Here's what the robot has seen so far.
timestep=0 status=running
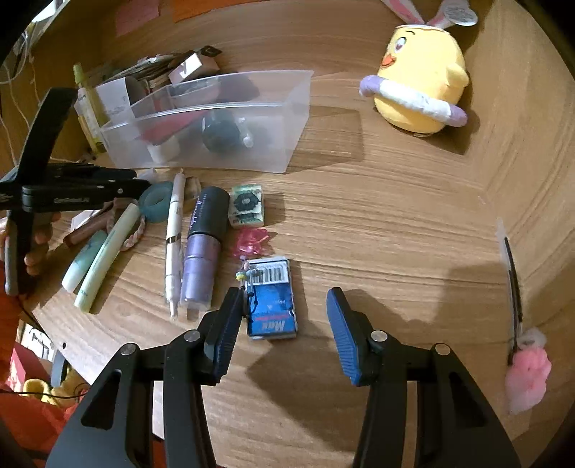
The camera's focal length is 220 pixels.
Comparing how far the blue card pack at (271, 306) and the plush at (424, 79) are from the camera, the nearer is the blue card pack.
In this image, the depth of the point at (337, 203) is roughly 0.18 metres.
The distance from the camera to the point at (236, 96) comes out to 0.29 metres.
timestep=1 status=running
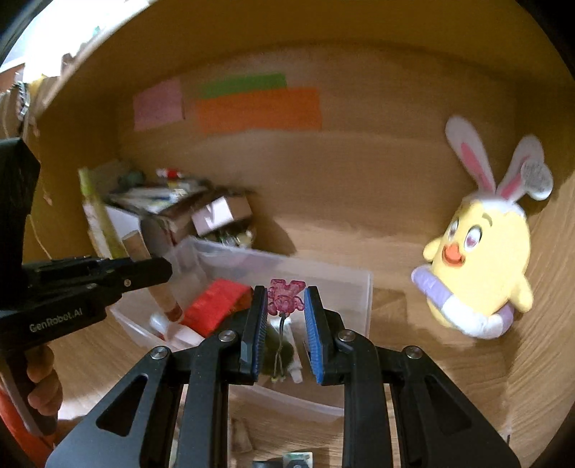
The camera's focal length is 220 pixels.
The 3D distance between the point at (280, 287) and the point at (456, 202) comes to 0.31 metres.
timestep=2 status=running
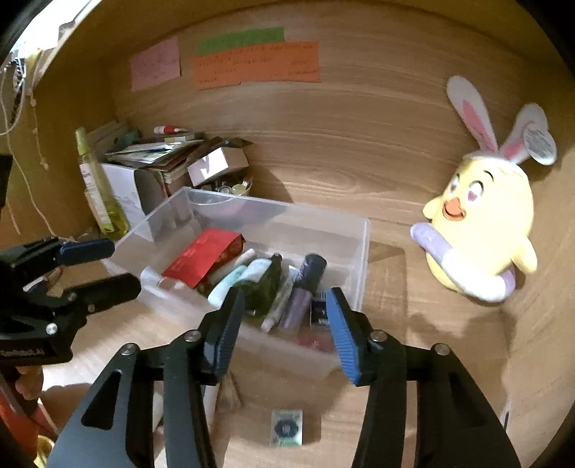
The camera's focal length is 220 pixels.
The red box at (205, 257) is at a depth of 0.25 metres.
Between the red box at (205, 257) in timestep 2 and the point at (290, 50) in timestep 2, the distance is 0.30 metres.
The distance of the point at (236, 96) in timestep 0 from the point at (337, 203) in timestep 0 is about 0.25 metres.
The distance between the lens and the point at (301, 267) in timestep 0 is 0.15 metres.
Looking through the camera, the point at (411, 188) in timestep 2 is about 0.30 metres away.
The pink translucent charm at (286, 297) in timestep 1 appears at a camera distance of 0.12 metres.
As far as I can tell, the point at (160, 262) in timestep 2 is 0.27 metres from the camera.
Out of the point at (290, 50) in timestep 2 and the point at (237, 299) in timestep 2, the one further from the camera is the point at (290, 50) in timestep 2.
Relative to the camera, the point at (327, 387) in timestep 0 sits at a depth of 0.10 metres.
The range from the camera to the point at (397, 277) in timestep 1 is 0.33 metres.
